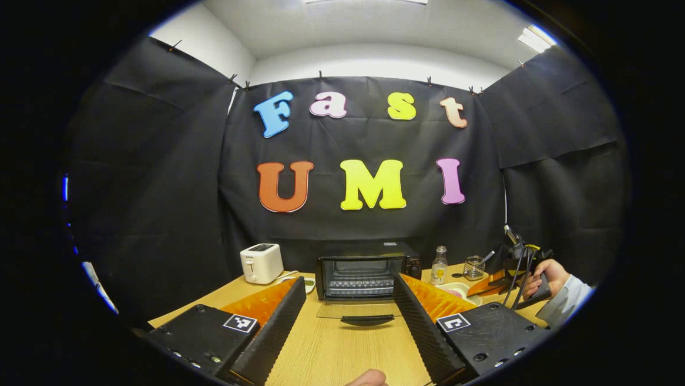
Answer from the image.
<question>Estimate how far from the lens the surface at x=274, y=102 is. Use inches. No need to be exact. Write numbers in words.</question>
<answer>Thirty-seven inches</answer>
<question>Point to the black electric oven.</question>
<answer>x=362, y=271</answer>
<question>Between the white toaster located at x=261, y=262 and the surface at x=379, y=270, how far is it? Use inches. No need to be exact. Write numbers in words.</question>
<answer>Eighteen inches</answer>
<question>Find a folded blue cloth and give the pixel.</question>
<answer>Not found</answer>
